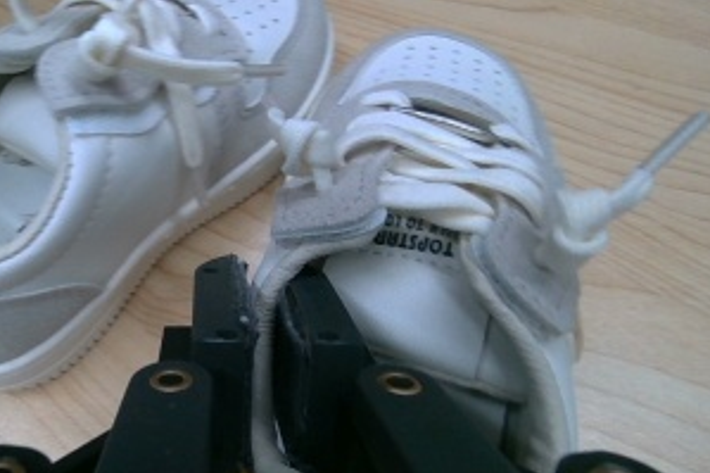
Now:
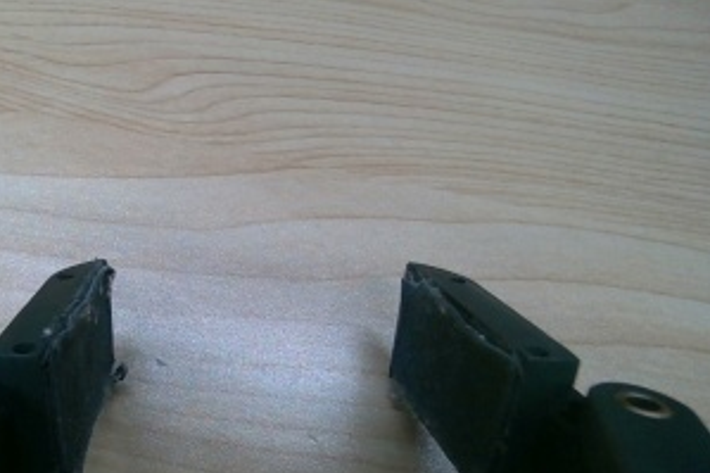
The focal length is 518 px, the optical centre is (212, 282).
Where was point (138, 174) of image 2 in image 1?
out of view
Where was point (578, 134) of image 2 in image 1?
out of view
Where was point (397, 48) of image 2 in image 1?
out of view
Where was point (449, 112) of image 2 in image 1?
out of view
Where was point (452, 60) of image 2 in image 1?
out of view
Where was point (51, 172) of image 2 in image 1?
[709, 383]
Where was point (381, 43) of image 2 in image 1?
out of view
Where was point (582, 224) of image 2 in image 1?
out of view
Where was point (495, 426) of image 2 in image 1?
on the gripper
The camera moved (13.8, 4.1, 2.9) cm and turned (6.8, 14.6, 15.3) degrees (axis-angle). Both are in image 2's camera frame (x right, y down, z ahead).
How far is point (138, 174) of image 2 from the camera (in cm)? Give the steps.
Match in image 1: out of view, so can't triangulate
Depth by eye ≈ 13.1 cm
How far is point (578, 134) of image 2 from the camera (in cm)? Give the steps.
Match in image 1: out of view, so can't triangulate
Depth by eye ≈ 13.9 cm
